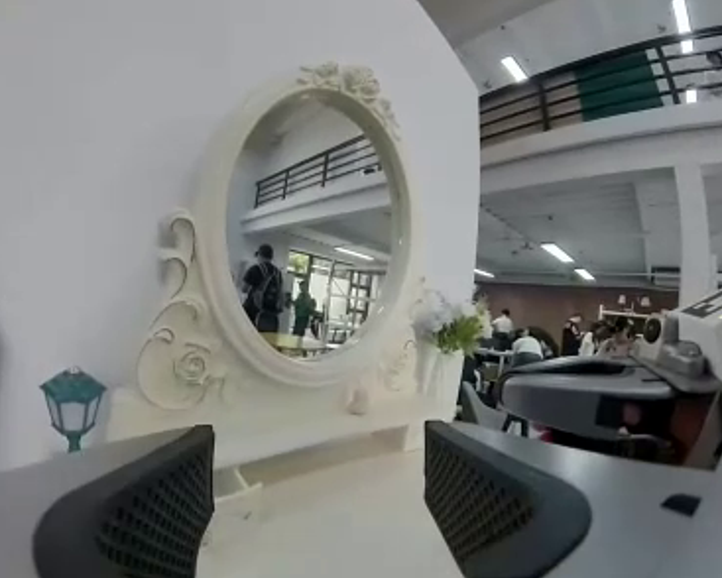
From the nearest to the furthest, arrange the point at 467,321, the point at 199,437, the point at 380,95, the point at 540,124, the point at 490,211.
the point at 199,437 < the point at 380,95 < the point at 467,321 < the point at 540,124 < the point at 490,211

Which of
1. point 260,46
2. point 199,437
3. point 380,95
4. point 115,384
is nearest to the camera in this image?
point 199,437

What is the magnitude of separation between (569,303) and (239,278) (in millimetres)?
7147

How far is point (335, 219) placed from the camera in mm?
643

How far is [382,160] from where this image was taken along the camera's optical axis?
72.5 centimetres

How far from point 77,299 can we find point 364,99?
2.246 feet

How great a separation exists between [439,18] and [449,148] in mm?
4219

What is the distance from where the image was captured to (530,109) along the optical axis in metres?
2.790

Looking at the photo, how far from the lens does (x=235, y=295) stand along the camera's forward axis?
454 millimetres

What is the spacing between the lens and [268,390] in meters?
0.516

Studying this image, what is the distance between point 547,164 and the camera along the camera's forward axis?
254.5cm

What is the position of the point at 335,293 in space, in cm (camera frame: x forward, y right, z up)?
(64.7, -5.6, -1.1)

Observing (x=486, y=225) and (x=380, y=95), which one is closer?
(x=380, y=95)

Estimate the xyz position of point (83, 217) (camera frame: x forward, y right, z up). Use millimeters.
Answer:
(301, -383, 98)

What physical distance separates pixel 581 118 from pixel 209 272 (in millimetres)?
3580

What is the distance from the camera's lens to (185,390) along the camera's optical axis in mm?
410

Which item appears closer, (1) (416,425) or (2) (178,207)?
(2) (178,207)

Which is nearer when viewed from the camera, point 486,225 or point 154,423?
point 154,423

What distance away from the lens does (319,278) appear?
2.027 feet

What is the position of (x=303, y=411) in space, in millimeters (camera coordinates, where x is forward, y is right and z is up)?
(571, -111, -251)

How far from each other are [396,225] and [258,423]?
22.34 inches

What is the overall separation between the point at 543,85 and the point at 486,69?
2.189m

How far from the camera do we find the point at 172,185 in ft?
1.254
